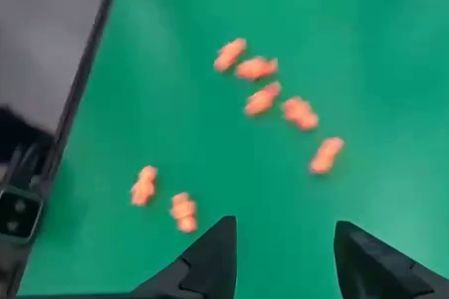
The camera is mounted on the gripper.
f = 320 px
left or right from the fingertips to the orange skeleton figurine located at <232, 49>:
left
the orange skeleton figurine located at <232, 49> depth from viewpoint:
33.8 centimetres
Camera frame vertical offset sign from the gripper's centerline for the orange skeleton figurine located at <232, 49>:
up
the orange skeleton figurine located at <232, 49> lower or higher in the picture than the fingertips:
higher
